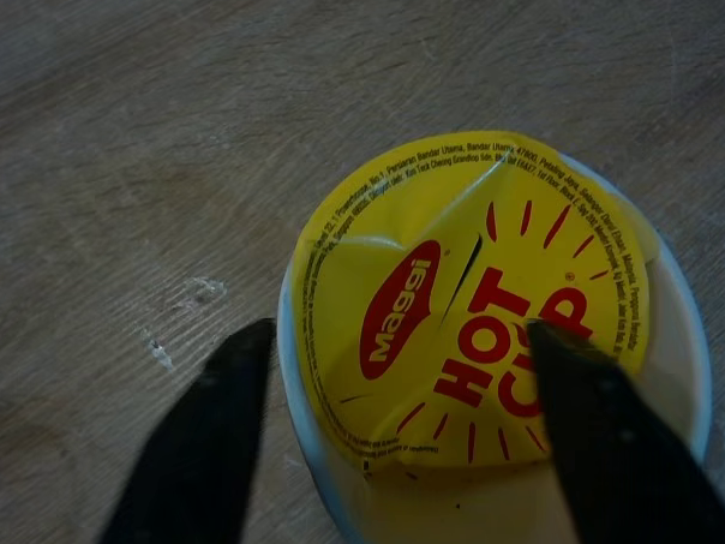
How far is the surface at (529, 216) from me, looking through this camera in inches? 4.6 inches
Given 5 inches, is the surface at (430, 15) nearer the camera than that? no
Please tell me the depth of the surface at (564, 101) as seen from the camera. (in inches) 8.0 inches
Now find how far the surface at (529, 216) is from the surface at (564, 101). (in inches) 4.5 inches
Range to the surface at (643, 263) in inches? 4.5 inches
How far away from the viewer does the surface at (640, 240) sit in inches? 4.5 inches
